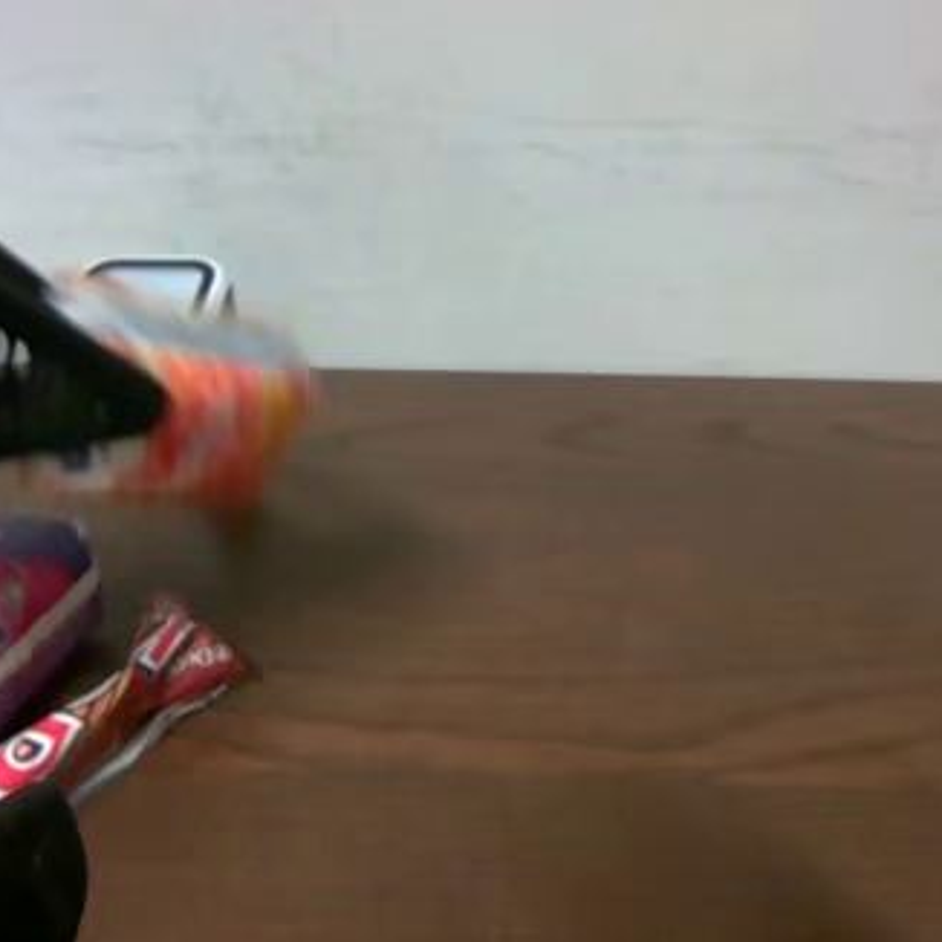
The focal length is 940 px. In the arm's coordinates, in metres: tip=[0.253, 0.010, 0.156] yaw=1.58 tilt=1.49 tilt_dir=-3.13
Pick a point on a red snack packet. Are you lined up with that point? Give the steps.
Red snack packet: at (73, 749)
Going straight down, the gripper lands: below the image
Gap right in the image ≈ -0.145 m
Gap up in the image ≈ 0.153 m
Image right, in the arm's axes = (cos(yaw), sin(yaw)) = (cos(1.58), sin(1.58)) = (-0.009, 1.000)
Image up, in the arm's axes = (-sin(yaw), cos(yaw)) = (-1.000, -0.009)
Move = gap right × image right + gap up × image up = -0.145 × (-0.009, 1.000) + 0.153 × (-1.000, -0.009) = (-0.152, -0.146) m
Target = tip + move = (0.253, 0.010) + (-0.152, -0.146) = (0.101, -0.136) m
Distance to move = √((-0.152)² + (-0.146)²) = 0.211 m
Lined up (within 0.02 m)? 0.211 ≥ 0.02, so no
